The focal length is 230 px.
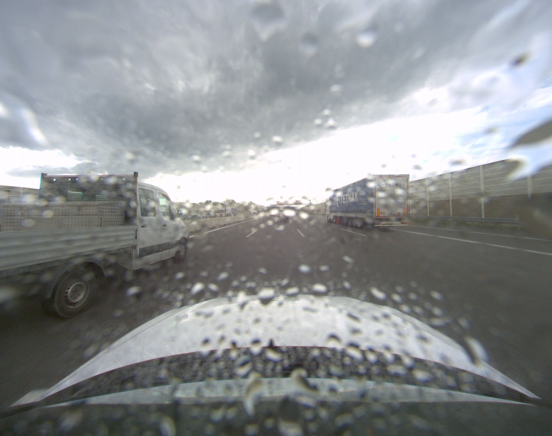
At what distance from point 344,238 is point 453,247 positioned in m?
4.77

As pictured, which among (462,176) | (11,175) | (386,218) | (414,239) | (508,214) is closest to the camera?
(11,175)

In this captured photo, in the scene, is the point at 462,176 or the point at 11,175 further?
the point at 462,176

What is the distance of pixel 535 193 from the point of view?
16.8 metres

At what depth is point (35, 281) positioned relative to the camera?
10.2 feet

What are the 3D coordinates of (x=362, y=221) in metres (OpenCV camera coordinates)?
(7.05, 0.25, 18.27)

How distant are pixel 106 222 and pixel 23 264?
1422 millimetres

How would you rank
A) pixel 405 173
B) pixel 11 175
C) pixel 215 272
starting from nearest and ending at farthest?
pixel 11 175, pixel 215 272, pixel 405 173

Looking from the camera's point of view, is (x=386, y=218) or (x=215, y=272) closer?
(x=215, y=272)

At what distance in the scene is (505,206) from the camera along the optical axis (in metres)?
19.1

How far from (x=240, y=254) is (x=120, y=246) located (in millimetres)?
4283

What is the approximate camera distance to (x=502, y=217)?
1945cm

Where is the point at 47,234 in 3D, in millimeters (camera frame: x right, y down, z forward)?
(-2992, 211, 2997)

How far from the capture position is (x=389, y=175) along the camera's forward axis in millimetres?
13261

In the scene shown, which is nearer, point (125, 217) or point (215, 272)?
point (125, 217)

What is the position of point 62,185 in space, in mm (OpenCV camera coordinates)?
(-3083, -466, 3275)

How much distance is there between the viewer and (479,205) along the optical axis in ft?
71.2

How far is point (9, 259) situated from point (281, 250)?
7.19 meters

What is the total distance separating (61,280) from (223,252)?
5.34 m

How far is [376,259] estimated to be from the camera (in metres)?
6.83

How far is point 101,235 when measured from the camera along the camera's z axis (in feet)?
12.9

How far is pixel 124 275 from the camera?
15.3 ft

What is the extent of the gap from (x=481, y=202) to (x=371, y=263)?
897 inches
